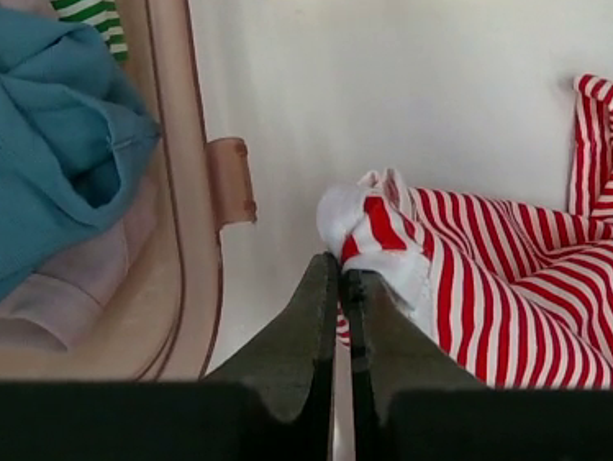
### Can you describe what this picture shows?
A dark gripper is holding a red-and-white striped cloth over a white surface, next to a pinkish container with blue and other fabrics in it.

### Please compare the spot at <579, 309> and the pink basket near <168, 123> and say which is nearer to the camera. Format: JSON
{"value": "pink basket near <168, 123>"}

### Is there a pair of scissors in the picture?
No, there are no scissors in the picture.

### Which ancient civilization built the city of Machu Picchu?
The Inca

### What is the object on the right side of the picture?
It is a piece of striped fabric that looks like clothing.

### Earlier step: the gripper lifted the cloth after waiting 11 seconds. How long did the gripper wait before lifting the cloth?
11 seconds

